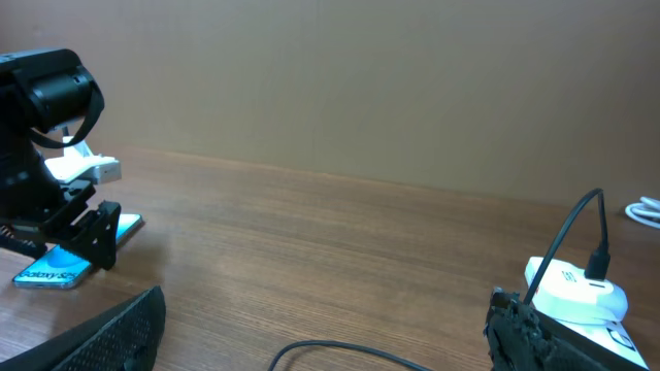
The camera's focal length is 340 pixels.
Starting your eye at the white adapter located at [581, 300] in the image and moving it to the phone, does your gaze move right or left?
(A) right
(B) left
B
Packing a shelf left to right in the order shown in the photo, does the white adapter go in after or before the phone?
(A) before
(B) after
B
